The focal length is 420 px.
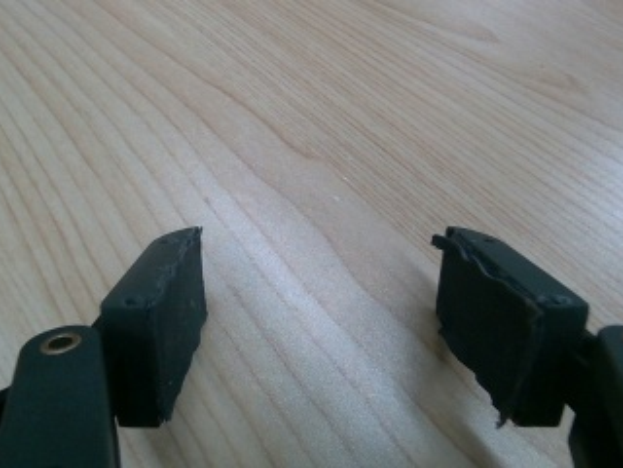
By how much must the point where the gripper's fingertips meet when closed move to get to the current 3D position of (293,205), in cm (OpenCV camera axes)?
(-0.8, -1.5, 1.1)

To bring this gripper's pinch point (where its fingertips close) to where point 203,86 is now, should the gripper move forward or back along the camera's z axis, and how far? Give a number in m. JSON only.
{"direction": "forward", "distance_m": 0.035}

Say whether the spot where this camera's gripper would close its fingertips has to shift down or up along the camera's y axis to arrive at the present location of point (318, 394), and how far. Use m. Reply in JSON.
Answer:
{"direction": "down", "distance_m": 0.030}

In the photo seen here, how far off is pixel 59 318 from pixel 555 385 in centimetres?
10.7

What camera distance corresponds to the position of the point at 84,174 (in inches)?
4.95

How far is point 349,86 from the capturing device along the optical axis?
15.1cm

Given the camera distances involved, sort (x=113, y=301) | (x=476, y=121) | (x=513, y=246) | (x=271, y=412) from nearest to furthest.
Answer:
(x=113, y=301)
(x=271, y=412)
(x=513, y=246)
(x=476, y=121)

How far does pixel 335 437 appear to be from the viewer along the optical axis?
93mm

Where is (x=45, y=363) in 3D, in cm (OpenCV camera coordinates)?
(-3.7, 1.8, 5.7)

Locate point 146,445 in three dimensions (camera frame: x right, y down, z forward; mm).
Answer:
(-36, 46, 90)

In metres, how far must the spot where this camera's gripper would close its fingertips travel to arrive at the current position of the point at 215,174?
0.043

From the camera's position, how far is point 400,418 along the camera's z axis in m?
0.095

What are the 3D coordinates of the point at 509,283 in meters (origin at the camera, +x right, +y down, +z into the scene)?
(0.032, 0.008, 0.071)

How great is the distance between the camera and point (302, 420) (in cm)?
9.4

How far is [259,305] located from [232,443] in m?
0.032

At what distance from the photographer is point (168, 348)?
0.069 m

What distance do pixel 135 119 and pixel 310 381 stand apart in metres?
0.101

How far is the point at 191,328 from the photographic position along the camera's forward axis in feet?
0.268

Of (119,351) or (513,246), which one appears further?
(513,246)

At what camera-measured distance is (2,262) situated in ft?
0.360

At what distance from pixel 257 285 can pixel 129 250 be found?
0.037 meters

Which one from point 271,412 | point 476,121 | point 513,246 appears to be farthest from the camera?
point 476,121

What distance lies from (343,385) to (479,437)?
0.102 ft

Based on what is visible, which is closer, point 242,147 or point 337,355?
point 337,355

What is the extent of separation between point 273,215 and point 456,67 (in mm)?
92

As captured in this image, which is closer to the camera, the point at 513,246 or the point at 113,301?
the point at 113,301

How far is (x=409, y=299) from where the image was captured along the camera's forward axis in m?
0.110
